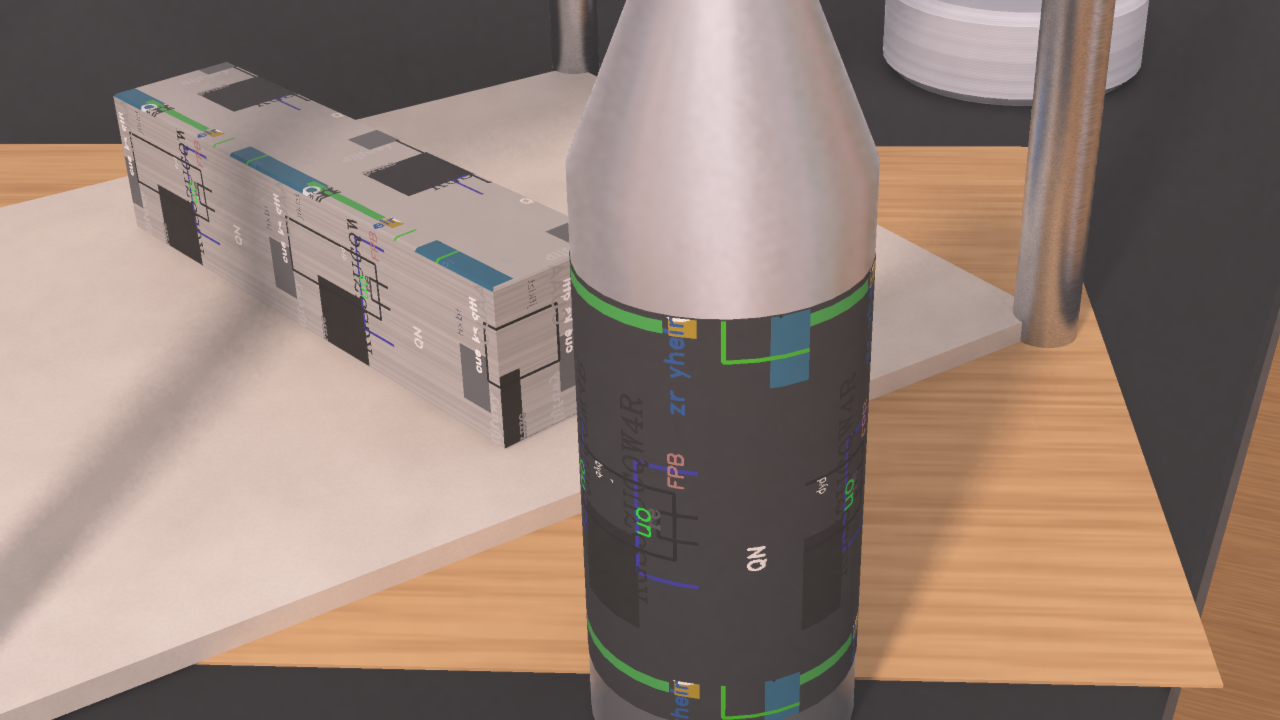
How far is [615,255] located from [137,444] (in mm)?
194

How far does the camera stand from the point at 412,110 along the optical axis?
0.620 m

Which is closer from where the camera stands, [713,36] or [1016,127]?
[713,36]

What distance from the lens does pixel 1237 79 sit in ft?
2.122

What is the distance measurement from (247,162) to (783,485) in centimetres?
23.0

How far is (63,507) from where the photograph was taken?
40.5cm

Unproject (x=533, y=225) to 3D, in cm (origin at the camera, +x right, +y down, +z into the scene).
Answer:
(-2.6, -3.3, 43.0)

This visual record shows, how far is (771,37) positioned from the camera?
268 millimetres

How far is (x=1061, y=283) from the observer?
0.462m

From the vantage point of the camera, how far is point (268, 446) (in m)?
0.426

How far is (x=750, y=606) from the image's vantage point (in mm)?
307

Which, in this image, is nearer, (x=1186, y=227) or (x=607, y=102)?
(x=607, y=102)

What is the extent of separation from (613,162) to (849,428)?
0.065 m

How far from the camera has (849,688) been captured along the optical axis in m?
0.337

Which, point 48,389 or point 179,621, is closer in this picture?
point 179,621

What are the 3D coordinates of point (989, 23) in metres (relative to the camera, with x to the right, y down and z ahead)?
(0.124, -0.119, 0.613)

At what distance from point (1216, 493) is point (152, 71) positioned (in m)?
0.450
